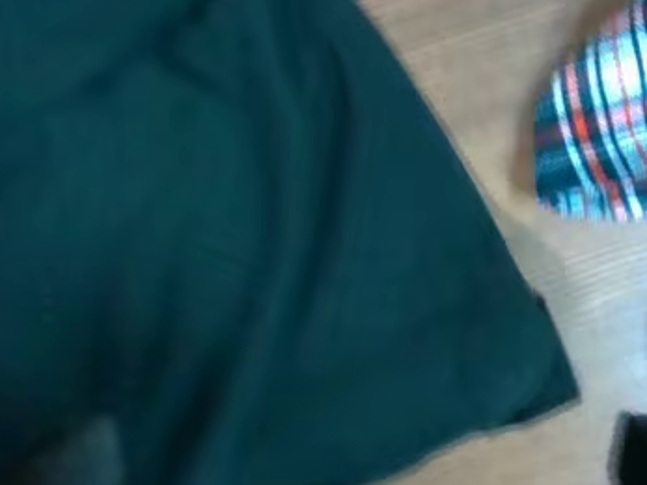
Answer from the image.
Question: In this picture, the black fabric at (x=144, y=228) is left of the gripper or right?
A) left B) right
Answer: A

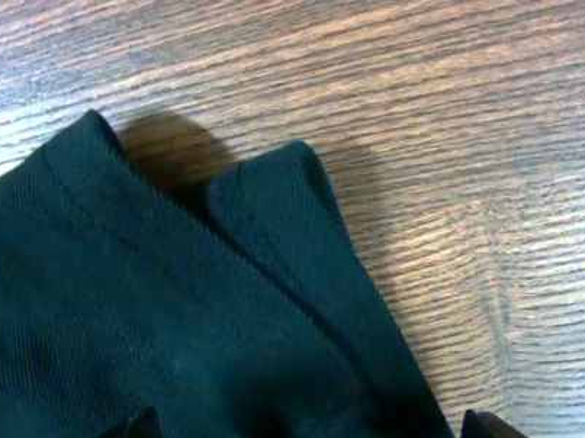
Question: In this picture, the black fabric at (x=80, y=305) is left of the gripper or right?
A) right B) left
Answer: B

